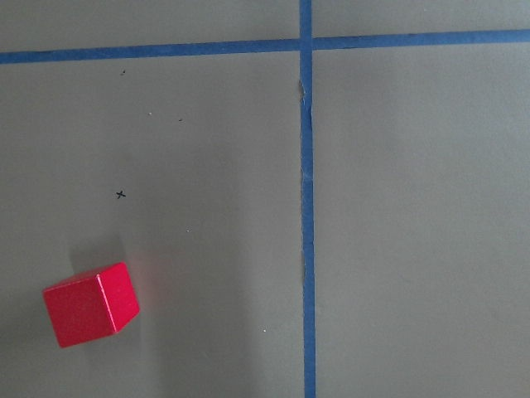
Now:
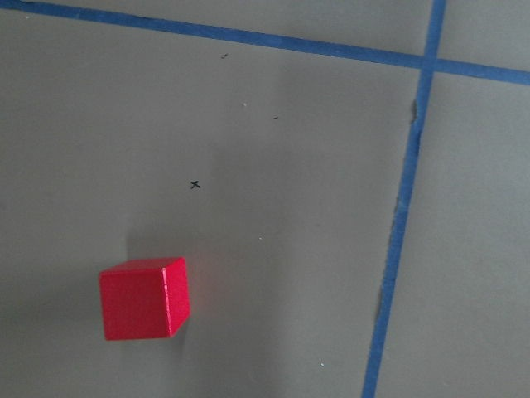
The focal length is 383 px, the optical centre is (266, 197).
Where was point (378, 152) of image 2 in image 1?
[277, 132]
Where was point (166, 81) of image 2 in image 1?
[75, 105]
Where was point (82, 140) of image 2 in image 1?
[11, 174]
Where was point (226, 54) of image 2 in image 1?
[124, 70]
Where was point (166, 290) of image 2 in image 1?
[103, 293]
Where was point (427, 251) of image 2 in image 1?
[337, 213]
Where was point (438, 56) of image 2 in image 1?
[313, 36]
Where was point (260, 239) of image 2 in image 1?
[188, 231]
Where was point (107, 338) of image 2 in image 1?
[61, 346]
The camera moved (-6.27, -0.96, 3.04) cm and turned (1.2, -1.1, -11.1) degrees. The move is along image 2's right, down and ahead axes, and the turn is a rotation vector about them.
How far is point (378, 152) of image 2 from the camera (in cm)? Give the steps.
Same point in image 1: (277, 132)
Lens distortion: small
Without the rotation = (277, 132) rotated by (-1.2, 1.1, 11.1) degrees = (296, 144)
Shift in x = 296 - 378 = -82 px
Pixels from centre = 296 - 266 = 30 px
Depth = (focal length * move right - pixels from centre * move ahead) / shift = (383 * (-6.27) - 30 * 3.04) / (-82) = (-2401.41 - 91.2) / (-82) = -2492.61 / (-82) = 30.4 cm
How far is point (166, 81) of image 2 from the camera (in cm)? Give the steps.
Same point in image 1: (75, 105)
Lens distortion: small
Without the rotation = (75, 105) rotated by (-1.2, 1.1, 11.1) degrees = (105, 80)
Shift in x = 105 - 166 = -61 px
Pixels from centre = 105 - 266 = -161 px
Depth = (focal length * move right - pixels from centre * move ahead) / shift = (383 * (-6.27) - (-161) * 3.04) / (-61) = (-2401.41 - (-489.44)) / (-61) = -1911.97 / (-61) = 31.3 cm
